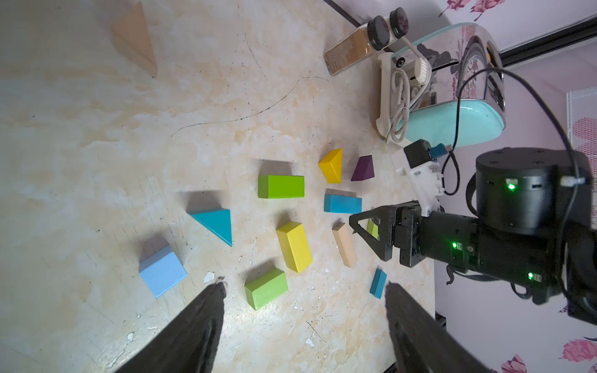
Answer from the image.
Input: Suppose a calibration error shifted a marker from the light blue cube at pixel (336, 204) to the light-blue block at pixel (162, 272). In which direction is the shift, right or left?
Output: left
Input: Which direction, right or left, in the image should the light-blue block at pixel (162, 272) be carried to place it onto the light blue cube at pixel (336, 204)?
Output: right
